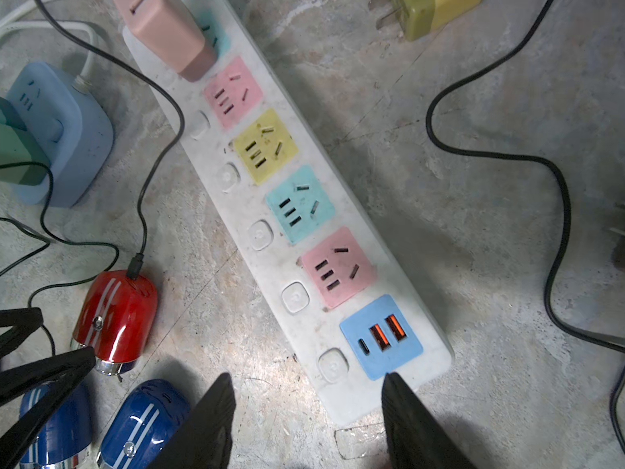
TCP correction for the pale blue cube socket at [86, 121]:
left 7.0 inches and up 2.6 inches
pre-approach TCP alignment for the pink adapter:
left 3.1 inches and up 4.4 inches
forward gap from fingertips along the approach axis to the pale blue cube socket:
6.7 inches
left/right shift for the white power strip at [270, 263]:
left 0.8 inches
